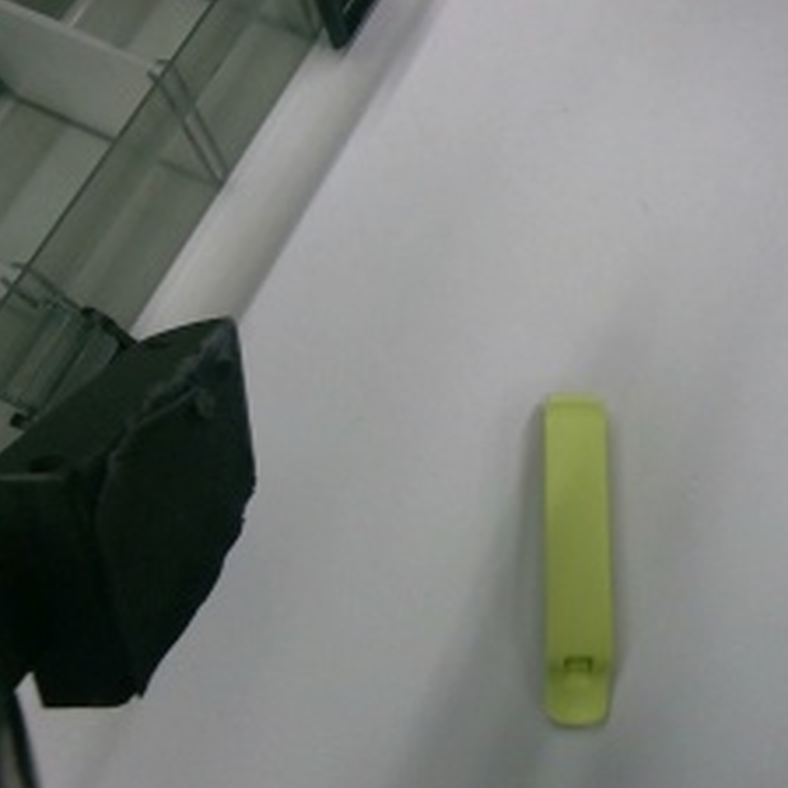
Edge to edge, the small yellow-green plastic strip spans 1.4 centimetres.
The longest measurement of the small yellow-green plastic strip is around 6.8 centimetres.
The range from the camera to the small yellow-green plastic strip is 15.4 centimetres.
